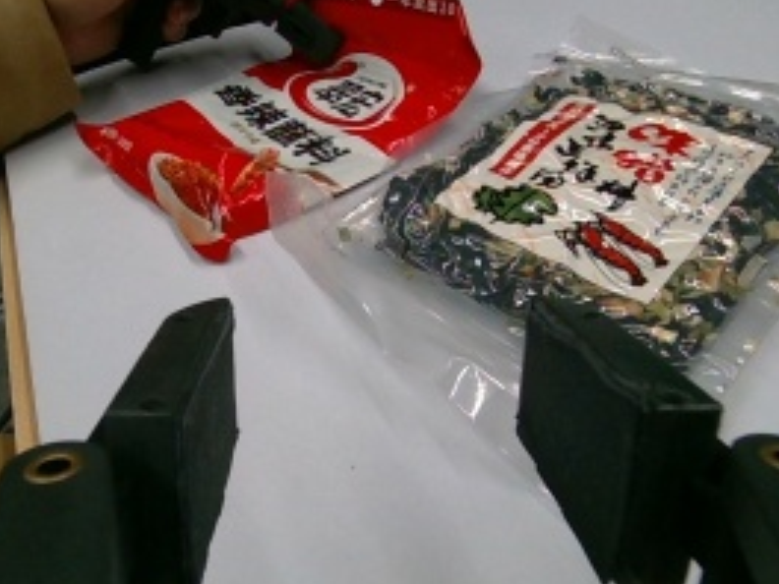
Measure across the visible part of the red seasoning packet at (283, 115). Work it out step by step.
Real size: about 20.7 cm
Opposite edges: (147, 197), (462, 10)
Size in pixels = sqrt((462 - 147)^2 + (197 - 10)^2) = 366 px
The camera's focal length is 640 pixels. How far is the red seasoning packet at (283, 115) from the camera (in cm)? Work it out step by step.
Depth = focal length * real size / size in pixels = 640 * 20.7 / 366 = 36.2 cm
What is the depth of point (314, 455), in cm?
22.7
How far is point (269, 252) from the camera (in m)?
0.305
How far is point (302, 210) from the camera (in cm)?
31.7
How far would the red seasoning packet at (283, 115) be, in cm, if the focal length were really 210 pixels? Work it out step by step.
Depth = focal length * real size / size in pixels = 210 * 20.7 / 366 = 11.9 cm
